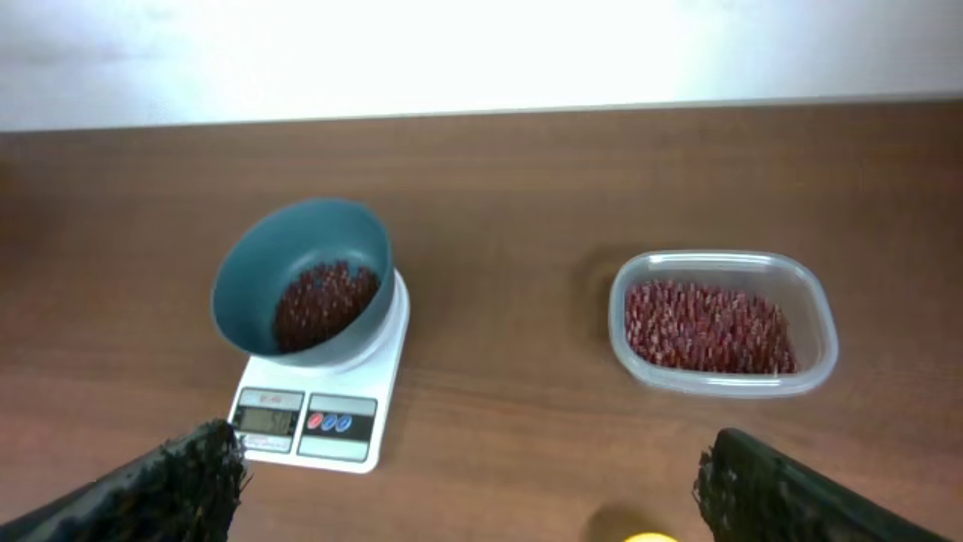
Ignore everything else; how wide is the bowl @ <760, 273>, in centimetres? ~16.2 centimetres
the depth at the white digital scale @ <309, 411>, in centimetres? ~44.8 centimetres
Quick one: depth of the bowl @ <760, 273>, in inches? ~16.0 inches
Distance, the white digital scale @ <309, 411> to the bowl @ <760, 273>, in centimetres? ~41.4 centimetres
